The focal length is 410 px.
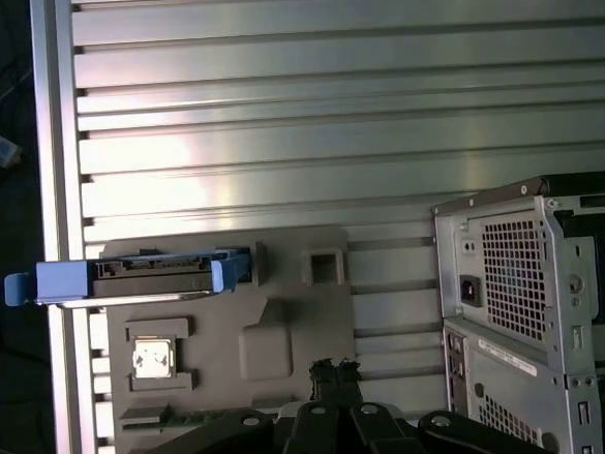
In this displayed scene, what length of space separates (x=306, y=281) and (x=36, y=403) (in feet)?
3.938

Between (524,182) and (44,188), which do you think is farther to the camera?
(44,188)

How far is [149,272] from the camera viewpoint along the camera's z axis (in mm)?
217

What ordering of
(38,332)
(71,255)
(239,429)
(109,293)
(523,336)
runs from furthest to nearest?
(38,332), (71,255), (523,336), (109,293), (239,429)

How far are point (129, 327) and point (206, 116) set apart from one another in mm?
199

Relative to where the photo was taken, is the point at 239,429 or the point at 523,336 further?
the point at 523,336

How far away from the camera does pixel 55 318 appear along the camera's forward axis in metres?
0.365

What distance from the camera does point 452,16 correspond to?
0.387 metres

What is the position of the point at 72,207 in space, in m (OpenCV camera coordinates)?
(-0.208, -0.018, 0.370)

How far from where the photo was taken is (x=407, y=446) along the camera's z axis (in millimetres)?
90

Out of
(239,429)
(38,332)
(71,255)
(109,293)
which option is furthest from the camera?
(38,332)

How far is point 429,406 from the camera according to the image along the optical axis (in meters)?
0.370

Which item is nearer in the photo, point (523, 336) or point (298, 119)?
point (523, 336)

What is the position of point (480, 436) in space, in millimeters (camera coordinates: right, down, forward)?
(44, 52, 99)

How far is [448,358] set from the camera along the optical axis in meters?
0.355

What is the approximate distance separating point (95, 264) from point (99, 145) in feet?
0.647

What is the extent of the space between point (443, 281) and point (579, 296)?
16.3 cm

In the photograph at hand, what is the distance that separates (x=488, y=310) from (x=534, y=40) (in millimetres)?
266

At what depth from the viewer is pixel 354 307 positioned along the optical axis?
1.221 feet

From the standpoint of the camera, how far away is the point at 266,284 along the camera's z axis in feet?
1.198

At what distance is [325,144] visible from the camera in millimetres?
378

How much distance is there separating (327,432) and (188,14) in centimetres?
39.1

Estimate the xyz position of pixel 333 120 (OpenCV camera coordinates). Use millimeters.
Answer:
(29, -98, 380)
